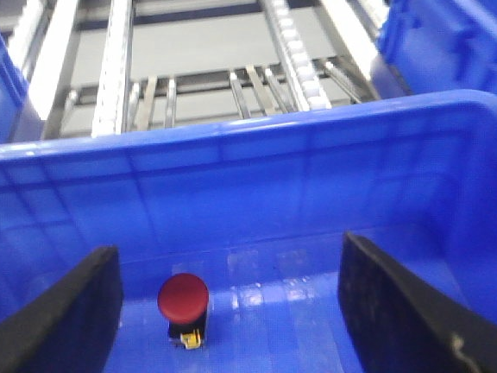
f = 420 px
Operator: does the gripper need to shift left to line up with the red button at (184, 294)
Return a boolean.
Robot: true
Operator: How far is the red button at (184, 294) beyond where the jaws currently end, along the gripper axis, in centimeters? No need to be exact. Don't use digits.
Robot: seventeen centimetres
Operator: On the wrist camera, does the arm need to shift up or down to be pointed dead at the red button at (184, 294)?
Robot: down
